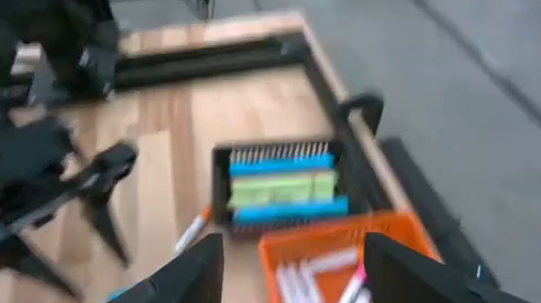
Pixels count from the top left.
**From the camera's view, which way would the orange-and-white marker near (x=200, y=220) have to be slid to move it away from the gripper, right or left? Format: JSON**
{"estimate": "left"}

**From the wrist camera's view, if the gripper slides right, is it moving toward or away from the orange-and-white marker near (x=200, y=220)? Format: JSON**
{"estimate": "away from"}

